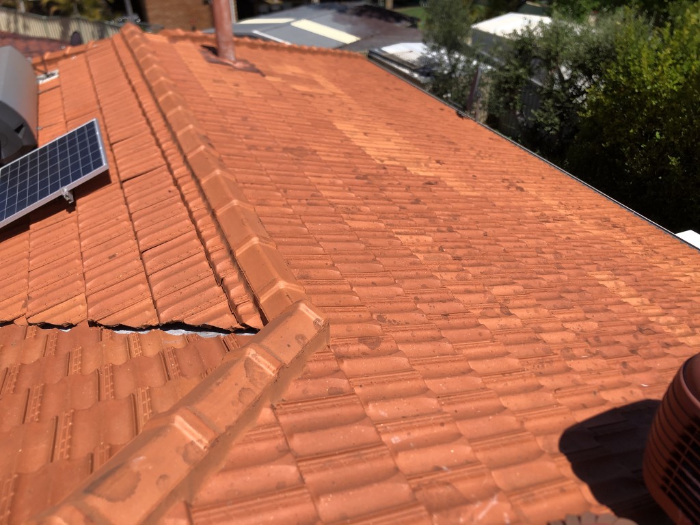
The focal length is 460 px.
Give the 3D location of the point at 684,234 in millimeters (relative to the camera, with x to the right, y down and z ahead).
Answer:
(5114, -423, 6969)

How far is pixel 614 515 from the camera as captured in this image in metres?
2.30

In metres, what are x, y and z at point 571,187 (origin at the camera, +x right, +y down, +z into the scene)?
(3.49, -1.18, 7.20)

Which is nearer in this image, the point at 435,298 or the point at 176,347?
the point at 176,347

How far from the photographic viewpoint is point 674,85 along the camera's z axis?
1040 centimetres

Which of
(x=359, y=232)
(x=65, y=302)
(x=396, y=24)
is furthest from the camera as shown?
(x=396, y=24)

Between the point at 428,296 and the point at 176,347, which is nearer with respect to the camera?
the point at 176,347

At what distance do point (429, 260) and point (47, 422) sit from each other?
9.88 ft

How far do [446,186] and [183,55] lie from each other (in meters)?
4.87

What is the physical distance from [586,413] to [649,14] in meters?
25.7

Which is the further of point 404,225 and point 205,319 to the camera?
point 404,225

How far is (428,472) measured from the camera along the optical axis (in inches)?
85.5

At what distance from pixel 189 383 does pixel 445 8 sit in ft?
64.3

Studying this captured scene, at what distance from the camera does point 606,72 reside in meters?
12.2

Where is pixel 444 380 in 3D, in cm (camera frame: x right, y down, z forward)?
(58, 72, 277)

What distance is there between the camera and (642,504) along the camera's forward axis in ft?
7.88

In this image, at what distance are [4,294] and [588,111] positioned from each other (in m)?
14.0

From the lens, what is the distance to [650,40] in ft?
39.2

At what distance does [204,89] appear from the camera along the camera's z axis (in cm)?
630

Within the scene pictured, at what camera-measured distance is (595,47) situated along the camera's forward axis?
13781mm

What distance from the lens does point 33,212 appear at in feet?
14.1

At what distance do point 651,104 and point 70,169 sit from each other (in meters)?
12.1

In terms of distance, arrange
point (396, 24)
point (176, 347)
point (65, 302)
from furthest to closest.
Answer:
point (396, 24) → point (65, 302) → point (176, 347)
